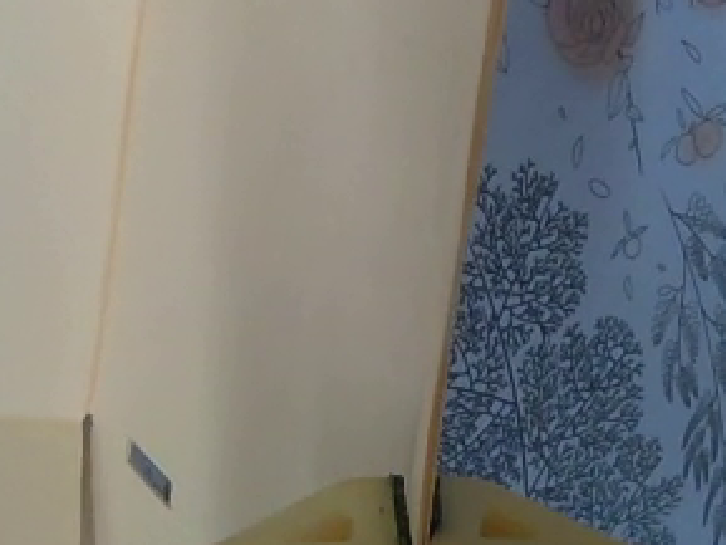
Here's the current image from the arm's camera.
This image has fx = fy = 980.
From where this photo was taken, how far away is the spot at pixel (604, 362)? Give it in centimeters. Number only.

26.3

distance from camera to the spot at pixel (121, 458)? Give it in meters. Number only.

0.187

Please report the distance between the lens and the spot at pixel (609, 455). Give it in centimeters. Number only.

27.1

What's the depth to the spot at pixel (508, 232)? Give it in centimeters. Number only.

24.0

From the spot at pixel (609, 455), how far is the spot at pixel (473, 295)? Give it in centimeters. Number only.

6.7

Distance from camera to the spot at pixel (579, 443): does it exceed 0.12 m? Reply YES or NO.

YES

